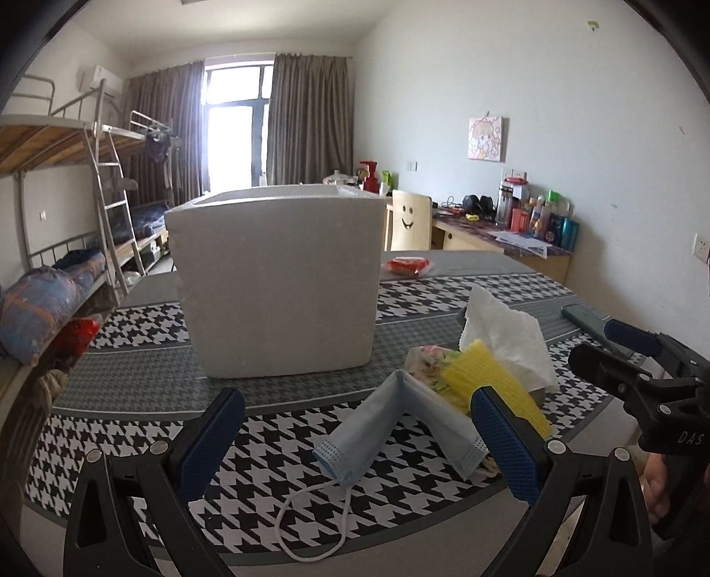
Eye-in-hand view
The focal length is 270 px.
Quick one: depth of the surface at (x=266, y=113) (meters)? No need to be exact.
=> 2.91 m.
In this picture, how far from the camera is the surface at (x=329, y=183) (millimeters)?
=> 2865 mm.
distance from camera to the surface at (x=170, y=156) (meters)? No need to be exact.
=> 2.32 m.
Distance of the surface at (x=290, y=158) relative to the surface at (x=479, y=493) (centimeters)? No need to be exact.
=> 389 cm.
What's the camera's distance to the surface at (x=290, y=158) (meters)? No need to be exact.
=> 3.22 m.
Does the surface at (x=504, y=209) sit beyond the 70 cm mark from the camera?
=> Yes.
